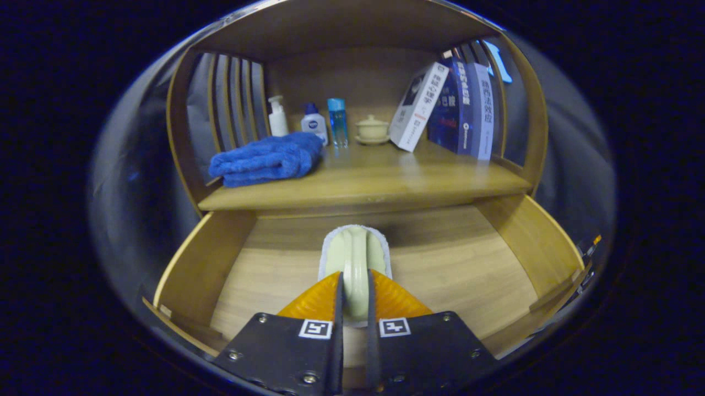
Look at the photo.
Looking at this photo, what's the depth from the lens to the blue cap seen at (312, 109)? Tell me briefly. 14.8 inches, roughly.
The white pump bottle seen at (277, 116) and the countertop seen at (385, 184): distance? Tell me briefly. roughly 14.3 inches
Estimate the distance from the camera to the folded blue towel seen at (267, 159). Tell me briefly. It's roughly 8.8 inches from the lens.
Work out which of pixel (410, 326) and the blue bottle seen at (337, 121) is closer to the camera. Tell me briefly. Going with pixel (410, 326).
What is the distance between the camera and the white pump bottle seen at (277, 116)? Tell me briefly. 14.7 inches.
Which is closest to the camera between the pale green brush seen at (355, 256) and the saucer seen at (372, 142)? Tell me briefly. The pale green brush is closest.
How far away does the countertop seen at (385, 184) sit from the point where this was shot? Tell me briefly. That's 8.5 inches.
